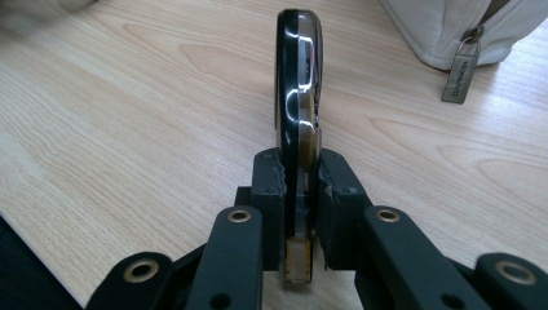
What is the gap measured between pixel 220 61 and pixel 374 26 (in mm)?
98

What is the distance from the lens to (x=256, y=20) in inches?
7.50

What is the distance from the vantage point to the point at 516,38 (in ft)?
0.43

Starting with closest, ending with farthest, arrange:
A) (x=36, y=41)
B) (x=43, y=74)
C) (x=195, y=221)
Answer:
1. (x=195, y=221)
2. (x=43, y=74)
3. (x=36, y=41)

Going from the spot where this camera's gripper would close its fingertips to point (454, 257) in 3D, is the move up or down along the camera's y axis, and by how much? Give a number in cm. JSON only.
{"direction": "down", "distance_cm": 2.9}

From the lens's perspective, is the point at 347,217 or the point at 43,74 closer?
the point at 347,217

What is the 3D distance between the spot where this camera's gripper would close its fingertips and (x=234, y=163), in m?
0.03

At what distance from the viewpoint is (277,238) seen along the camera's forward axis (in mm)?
73

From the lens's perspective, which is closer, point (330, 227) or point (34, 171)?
point (330, 227)

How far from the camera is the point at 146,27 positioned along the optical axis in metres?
0.20

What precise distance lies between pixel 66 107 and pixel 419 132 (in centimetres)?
18.8

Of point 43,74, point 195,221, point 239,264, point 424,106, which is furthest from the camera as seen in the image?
point 43,74

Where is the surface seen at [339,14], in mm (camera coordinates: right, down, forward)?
(43, -92, 184)

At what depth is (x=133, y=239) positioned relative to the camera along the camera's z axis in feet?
0.36

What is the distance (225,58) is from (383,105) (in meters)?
0.10

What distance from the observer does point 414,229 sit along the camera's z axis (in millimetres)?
63

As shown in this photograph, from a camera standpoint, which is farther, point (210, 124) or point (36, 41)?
point (36, 41)

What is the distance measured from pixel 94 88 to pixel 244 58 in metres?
0.09

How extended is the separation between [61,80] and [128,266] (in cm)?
17.1

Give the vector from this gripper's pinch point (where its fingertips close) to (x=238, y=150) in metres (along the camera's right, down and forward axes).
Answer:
(-0.025, -0.008, 0.018)

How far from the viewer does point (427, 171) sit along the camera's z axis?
0.376ft

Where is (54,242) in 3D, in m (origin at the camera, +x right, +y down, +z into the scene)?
(-0.089, 0.036, 0.113)

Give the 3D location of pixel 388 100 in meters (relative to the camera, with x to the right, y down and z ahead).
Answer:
(0.057, -0.027, 0.138)

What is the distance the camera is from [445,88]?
0.13 metres

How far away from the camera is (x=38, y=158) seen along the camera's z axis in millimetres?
140

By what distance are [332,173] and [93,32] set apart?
213mm

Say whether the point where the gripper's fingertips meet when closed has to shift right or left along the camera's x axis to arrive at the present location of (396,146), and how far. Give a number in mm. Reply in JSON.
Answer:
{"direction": "right", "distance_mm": 45}
